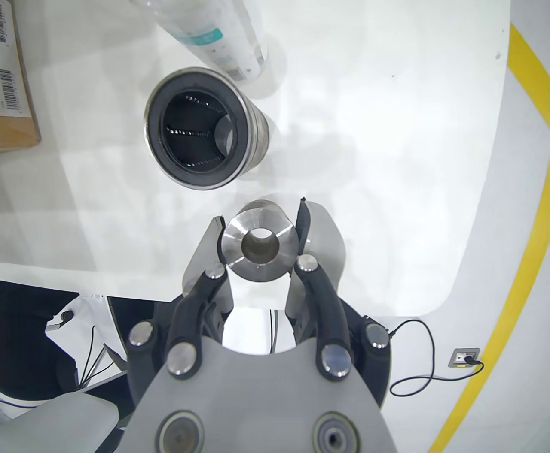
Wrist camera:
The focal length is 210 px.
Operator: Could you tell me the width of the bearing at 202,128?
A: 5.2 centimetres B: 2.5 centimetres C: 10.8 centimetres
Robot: A
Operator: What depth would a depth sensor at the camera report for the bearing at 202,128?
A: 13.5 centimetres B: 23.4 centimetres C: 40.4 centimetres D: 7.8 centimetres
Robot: A
